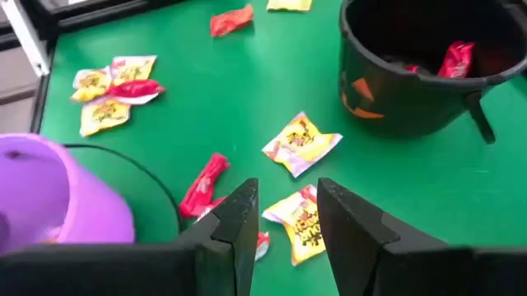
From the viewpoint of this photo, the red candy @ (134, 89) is 42 centimetres away.
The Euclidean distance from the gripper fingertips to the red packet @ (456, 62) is 33 centimetres.
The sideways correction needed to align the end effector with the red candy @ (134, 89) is 21 centimetres to the left.
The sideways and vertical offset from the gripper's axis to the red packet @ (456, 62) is 22 centimetres to the right and 4 centimetres up.
